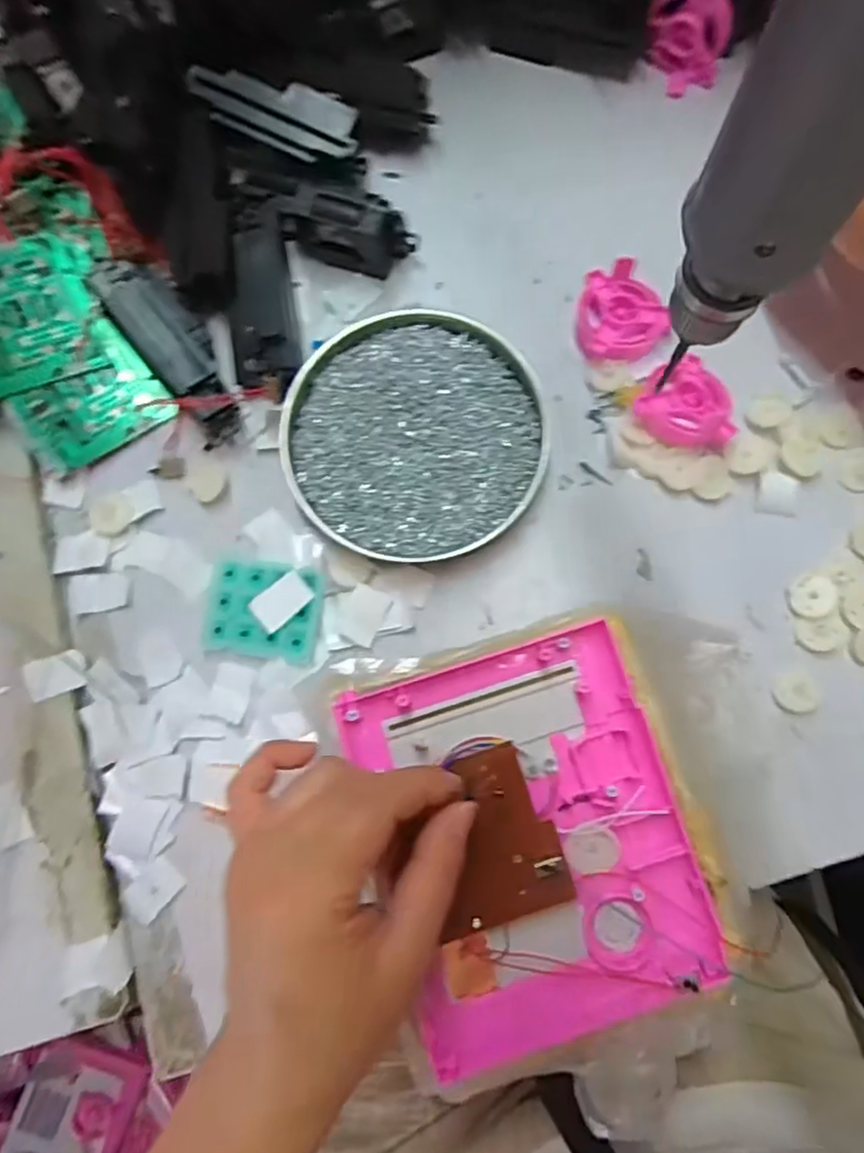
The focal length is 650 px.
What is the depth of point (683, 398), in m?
0.341
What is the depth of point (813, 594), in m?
0.338
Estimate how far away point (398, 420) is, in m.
0.335
